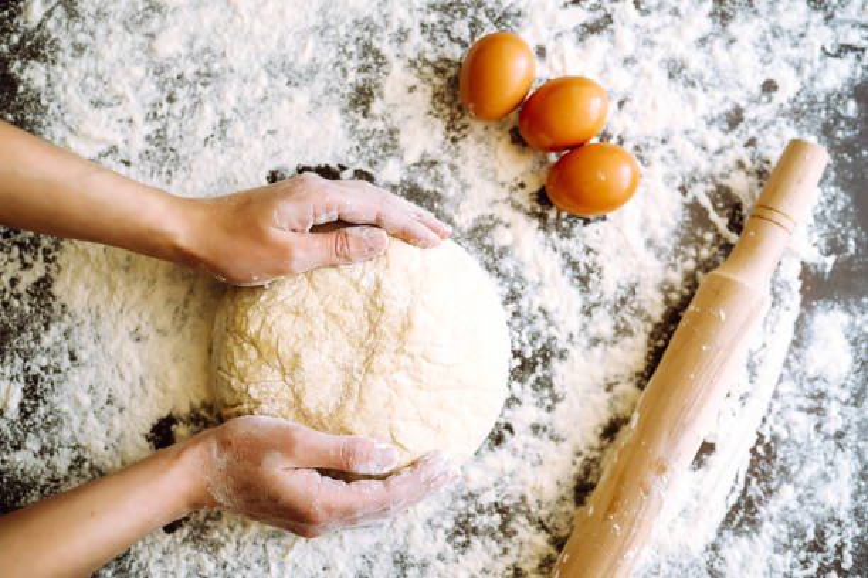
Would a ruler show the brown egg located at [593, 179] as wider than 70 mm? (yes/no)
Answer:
No.
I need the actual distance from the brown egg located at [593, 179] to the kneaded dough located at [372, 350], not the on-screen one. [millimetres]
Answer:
The distance is about 171 mm.
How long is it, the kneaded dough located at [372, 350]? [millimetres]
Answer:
I make the kneaded dough located at [372, 350] about 174 mm.
